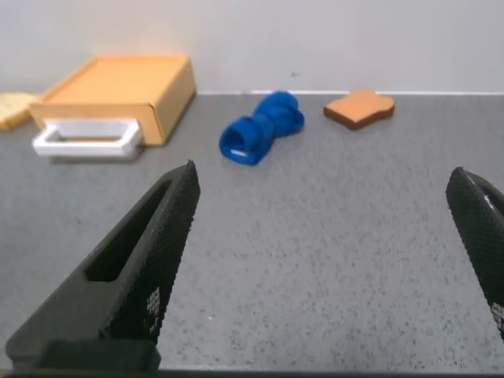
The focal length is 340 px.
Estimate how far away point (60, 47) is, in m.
0.670
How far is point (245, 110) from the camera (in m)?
0.660
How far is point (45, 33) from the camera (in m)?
0.653
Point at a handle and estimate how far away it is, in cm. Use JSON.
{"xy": [62, 129], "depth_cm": 53.6}
